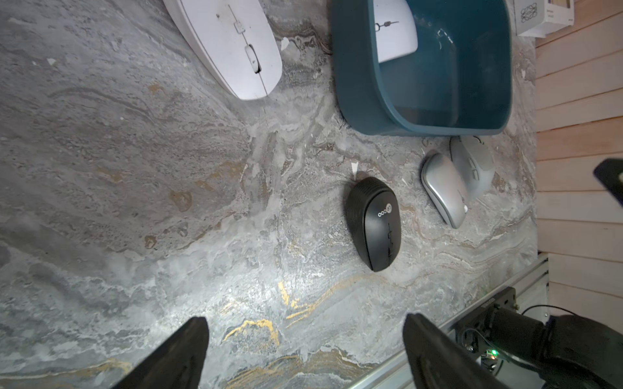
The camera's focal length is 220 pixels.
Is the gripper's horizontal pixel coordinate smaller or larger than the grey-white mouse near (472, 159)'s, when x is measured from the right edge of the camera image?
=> larger
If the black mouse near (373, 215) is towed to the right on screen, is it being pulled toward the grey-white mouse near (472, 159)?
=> yes
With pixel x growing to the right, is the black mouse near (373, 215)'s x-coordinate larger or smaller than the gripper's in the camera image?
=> larger
